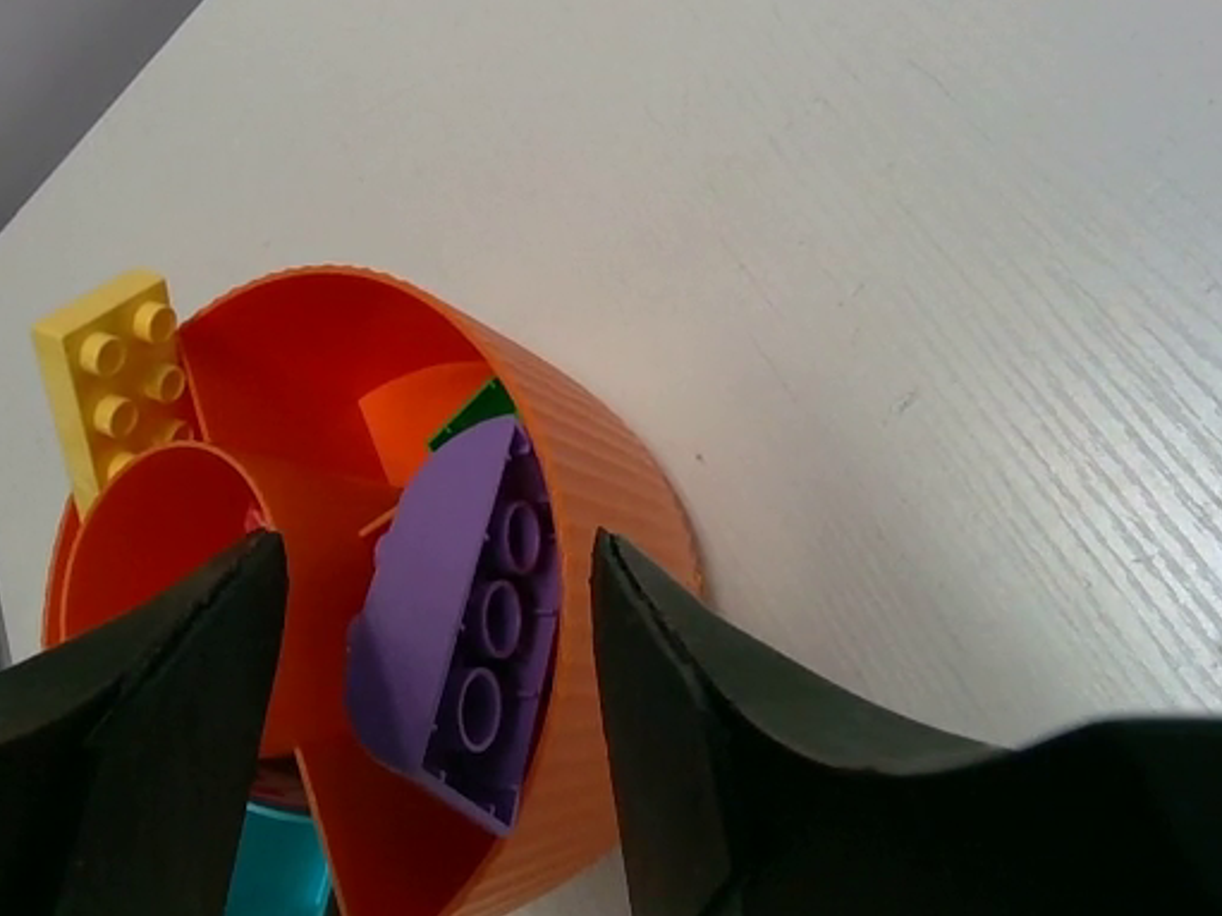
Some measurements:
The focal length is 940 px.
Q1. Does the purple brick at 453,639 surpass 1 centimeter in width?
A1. Yes

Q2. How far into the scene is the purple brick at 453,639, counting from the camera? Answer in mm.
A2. Approximately 143 millimeters

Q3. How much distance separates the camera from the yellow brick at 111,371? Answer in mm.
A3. Approximately 200 millimeters

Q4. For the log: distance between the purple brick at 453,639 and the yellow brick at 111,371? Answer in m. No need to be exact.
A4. Approximately 0.10 meters

